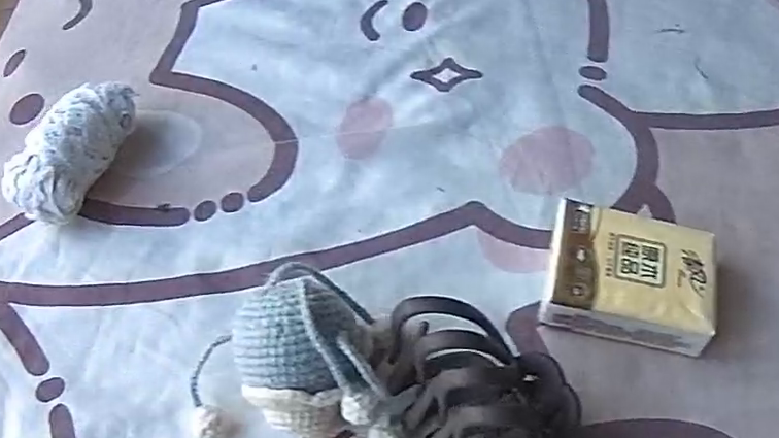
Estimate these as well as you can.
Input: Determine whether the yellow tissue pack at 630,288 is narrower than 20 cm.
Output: Yes.
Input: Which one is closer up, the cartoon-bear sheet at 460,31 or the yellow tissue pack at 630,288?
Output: yellow tissue pack
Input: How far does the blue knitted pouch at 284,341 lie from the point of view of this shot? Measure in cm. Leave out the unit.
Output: 27.9
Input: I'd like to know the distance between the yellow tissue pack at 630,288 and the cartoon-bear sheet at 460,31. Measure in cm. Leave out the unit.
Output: 19.7
